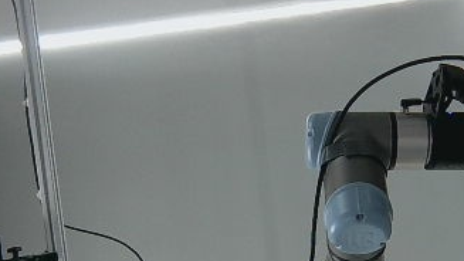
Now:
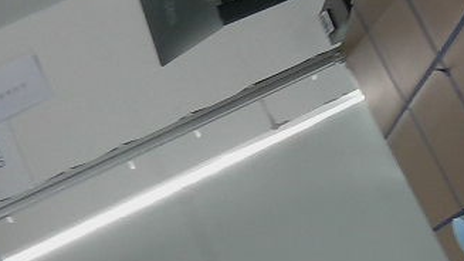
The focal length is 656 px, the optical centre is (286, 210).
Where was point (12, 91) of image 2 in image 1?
out of view
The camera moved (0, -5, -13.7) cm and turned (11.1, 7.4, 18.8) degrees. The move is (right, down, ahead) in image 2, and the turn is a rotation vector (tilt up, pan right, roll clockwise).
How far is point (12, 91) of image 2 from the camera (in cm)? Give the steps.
Match in image 1: out of view, so can't triangulate
Depth: about 237.7 cm
